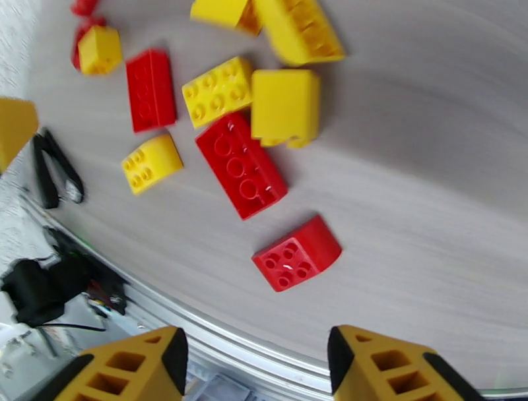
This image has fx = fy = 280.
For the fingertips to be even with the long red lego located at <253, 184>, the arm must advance 103 mm.
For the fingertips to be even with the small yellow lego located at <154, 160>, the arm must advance 142 mm.
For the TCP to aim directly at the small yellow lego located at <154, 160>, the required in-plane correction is 87 mm to the left and 20 mm up.
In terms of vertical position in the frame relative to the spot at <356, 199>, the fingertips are further down.
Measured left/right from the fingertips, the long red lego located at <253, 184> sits 7 mm to the left.
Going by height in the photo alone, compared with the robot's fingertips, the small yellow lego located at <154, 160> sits higher.
